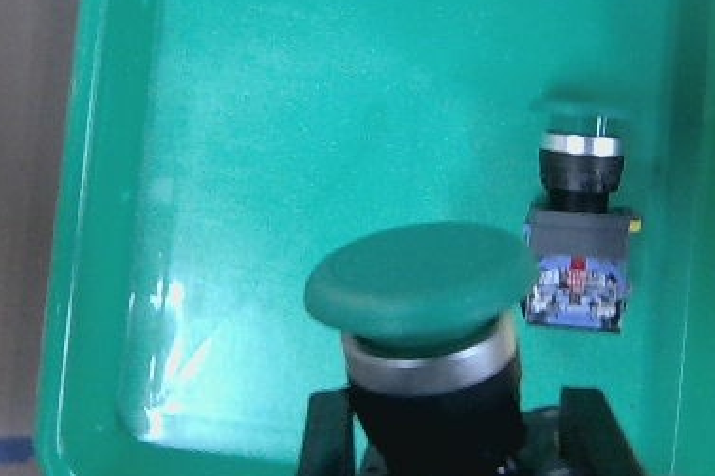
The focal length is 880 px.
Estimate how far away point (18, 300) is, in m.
0.346
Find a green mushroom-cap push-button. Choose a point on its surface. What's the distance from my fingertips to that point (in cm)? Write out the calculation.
Where the fingertips would meet: pixel (455, 442), depth: about 16.0 cm
Green mushroom-cap push-button: pixel (420, 285), depth: about 14.1 cm
Ahead = object depth - fingertip depth = 14.1 - 16.0 = -1.9 cm
Right of the fingertips: about -0.7 cm
Down from the fingertips: about -3.2 cm
Straight-line distance = sqrt(ahead^2 + right^2 + down^2) = sqrt((-1.9)^2 + (-0.7)^2 + (-3.2)^2) = 3.8 cm
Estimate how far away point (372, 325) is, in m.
0.137
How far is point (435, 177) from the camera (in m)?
0.334
